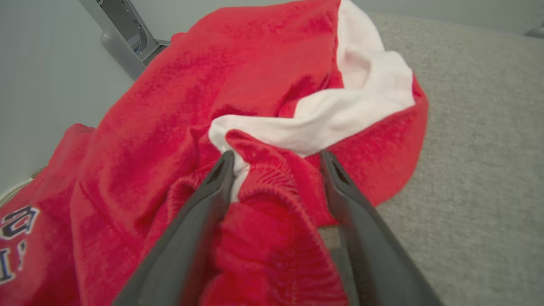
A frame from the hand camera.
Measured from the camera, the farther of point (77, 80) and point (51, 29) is point (77, 80).
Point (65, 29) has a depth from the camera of 350 millimetres.
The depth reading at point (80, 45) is 381 millimetres.
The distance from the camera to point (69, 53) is 369 millimetres.
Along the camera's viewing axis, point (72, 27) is 360 millimetres out.
